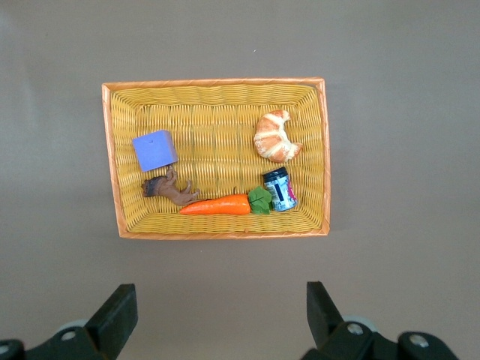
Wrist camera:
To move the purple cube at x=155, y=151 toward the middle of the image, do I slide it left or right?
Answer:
right
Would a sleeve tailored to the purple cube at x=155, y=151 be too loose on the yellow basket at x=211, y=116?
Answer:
no
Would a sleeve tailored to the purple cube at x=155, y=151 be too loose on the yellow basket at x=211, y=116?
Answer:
no
